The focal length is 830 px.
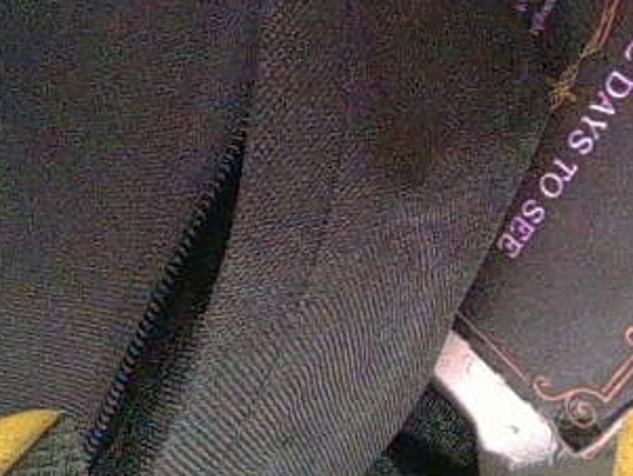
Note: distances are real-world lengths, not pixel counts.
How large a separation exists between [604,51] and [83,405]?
0.148 metres

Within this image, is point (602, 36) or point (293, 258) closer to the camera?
point (293, 258)

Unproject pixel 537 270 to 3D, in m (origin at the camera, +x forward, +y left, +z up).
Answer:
(0.207, -0.055, -0.008)

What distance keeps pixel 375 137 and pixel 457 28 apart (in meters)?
0.039

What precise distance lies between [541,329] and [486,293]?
17mm

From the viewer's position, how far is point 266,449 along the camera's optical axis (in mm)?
150

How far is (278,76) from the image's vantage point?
0.123 meters

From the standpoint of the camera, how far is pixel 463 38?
16.6 centimetres

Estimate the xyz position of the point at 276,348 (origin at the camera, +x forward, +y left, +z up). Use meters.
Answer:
(0.136, 0.006, -0.017)

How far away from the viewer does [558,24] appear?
188mm

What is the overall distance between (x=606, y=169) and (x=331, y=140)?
0.086m

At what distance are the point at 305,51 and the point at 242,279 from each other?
36 mm

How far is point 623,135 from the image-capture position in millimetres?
185

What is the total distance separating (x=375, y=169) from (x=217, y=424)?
0.049 m

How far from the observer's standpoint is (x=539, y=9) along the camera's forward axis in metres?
0.191

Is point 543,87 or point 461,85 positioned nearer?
point 461,85

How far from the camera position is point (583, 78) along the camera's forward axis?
0.616 feet

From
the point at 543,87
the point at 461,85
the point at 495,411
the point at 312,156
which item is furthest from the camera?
the point at 495,411

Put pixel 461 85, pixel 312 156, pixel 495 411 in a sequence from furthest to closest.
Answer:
pixel 495 411
pixel 461 85
pixel 312 156

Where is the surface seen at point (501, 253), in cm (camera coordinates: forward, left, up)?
(21.2, -4.7, -0.4)

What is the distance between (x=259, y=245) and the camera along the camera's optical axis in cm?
12.5

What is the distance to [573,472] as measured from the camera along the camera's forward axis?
8.61 inches

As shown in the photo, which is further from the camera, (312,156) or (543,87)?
(543,87)
